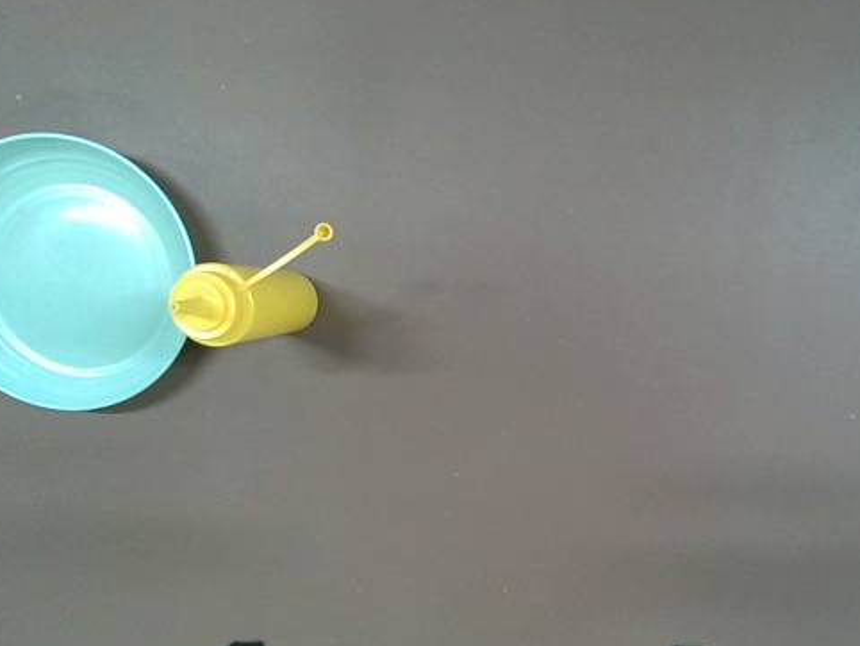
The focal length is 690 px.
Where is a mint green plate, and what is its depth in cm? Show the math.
Position in the image: (65, 241)
Edges: (69, 136), (69, 409)
Size in pixels = 409 - 136 = 273 px
Real size ≈ 19.7 cm
Distance from the camera = focal length · real size / size in pixels = 690 · 19.7 / 273 = 49.8 cm
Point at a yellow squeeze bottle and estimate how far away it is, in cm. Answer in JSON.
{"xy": [223, 304], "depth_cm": 38.1}
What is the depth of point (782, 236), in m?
0.527
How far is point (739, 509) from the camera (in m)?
0.564
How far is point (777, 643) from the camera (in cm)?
58.5
